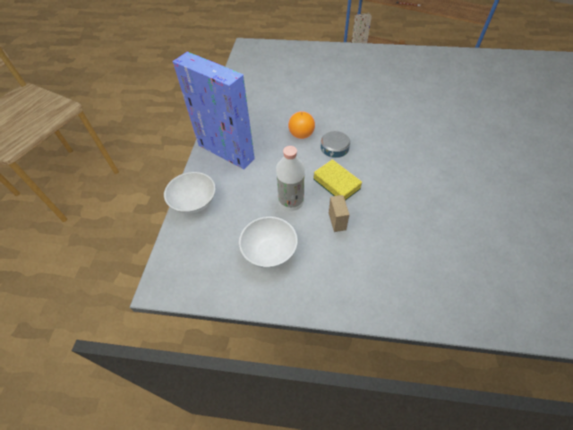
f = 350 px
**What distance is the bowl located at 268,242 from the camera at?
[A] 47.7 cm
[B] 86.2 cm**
B

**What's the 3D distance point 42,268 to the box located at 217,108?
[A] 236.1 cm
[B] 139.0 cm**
B

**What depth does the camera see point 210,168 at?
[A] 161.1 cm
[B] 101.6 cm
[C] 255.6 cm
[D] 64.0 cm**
B

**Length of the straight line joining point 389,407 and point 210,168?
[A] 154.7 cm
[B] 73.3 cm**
B

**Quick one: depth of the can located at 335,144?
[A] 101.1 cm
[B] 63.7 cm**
A

